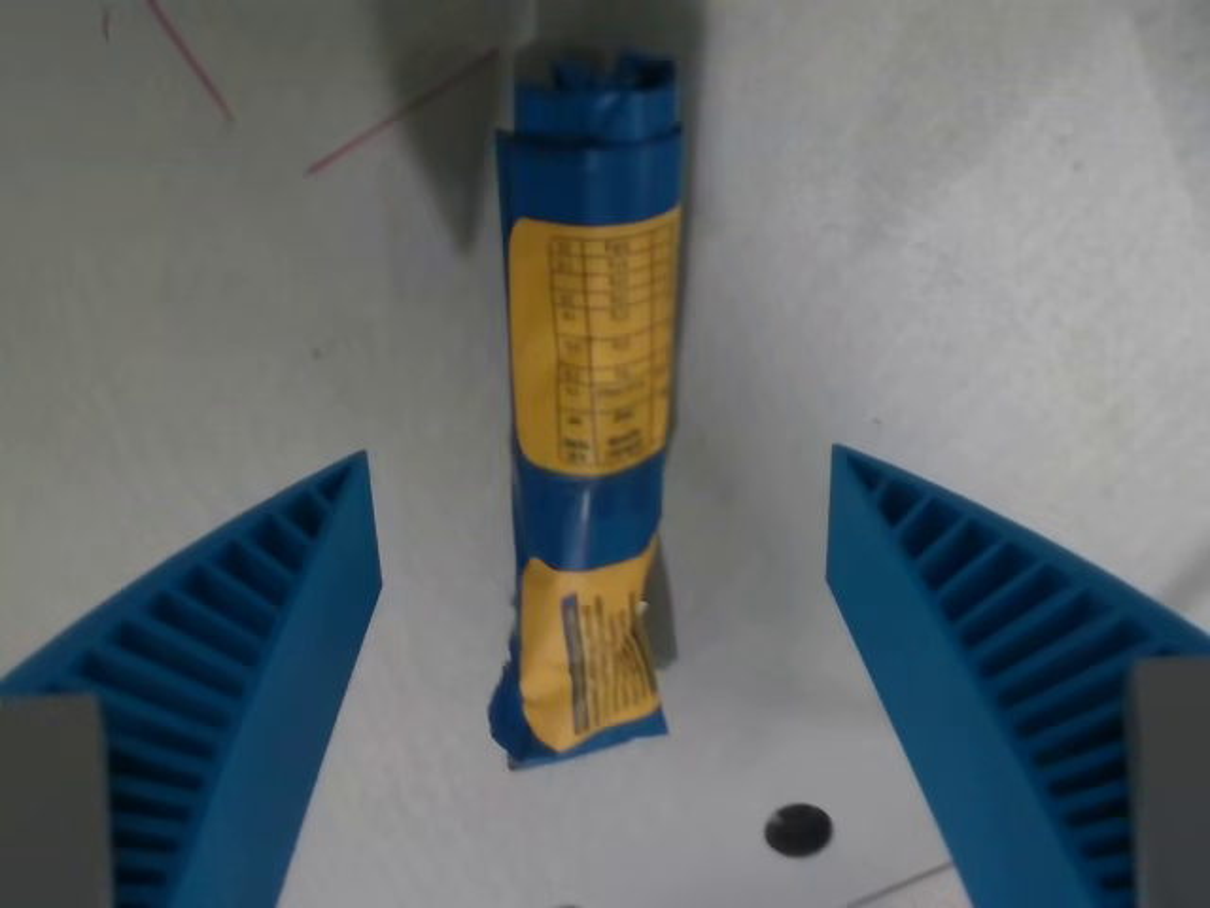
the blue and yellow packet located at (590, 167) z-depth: 19.9 cm.
